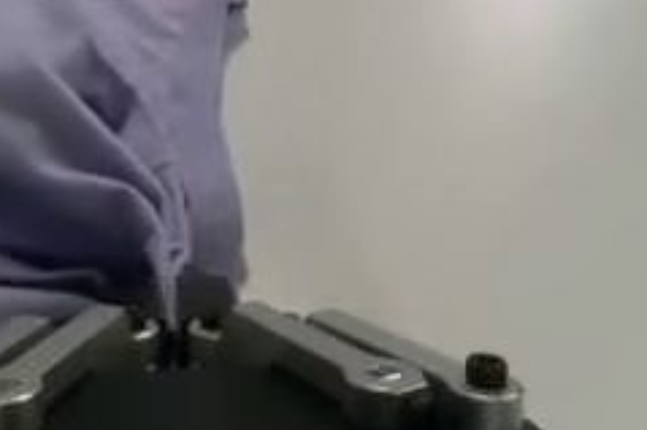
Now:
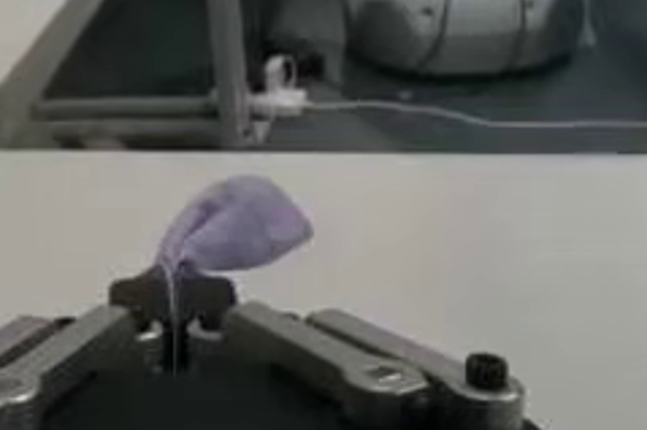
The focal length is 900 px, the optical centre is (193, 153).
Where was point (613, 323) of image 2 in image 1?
out of view
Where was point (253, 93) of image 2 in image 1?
out of view
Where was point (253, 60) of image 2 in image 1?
out of view
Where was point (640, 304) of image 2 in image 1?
out of view
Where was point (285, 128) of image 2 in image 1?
out of view
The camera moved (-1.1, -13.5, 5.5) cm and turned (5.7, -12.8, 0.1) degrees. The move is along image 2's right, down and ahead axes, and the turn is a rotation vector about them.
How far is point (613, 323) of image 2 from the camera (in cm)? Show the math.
In image 1: out of view, so can't triangulate
Depth ≈ 35.3 cm
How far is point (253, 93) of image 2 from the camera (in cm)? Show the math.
In image 1: out of view, so can't triangulate
Depth ≈ 210.9 cm
